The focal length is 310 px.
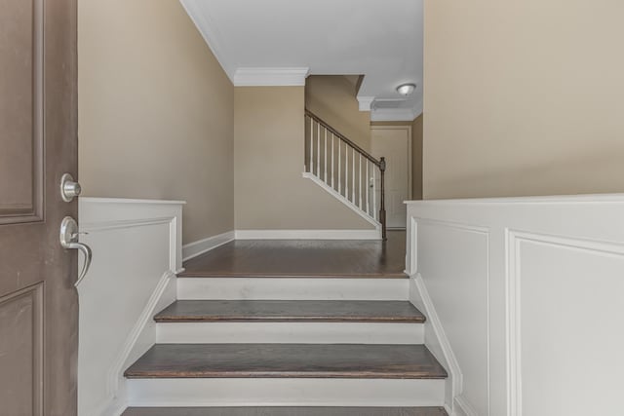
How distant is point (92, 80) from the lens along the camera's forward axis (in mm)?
1450

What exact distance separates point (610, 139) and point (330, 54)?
3386 millimetres

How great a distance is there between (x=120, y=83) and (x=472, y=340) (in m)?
2.13

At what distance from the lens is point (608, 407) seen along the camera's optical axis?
25.2 inches

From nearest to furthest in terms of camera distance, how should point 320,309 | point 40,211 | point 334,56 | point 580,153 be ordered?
1. point 40,211
2. point 580,153
3. point 320,309
4. point 334,56

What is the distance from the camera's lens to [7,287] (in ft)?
1.93

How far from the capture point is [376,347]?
167cm

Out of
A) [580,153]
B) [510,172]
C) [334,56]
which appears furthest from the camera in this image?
[334,56]

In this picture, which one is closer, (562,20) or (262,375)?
(562,20)

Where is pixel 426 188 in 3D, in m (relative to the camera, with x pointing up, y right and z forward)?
(0.13, 0.75, 1.99)

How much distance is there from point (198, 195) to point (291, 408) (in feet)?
6.90

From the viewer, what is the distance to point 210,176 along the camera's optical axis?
3.32 metres

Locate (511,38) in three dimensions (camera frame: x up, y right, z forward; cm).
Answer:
(68, 80, 122)

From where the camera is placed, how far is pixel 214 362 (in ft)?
4.92

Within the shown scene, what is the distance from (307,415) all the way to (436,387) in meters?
0.62

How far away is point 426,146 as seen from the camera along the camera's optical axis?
201cm

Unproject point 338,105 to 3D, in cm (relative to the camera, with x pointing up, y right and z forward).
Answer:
(182, 48, 544)

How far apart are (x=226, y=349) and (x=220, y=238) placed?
215 centimetres

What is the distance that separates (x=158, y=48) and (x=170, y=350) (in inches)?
77.8

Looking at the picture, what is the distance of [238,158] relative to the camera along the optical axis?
4.34 m

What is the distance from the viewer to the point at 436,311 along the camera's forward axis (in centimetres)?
159

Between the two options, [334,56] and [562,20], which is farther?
[334,56]

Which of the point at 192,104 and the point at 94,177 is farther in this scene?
the point at 192,104
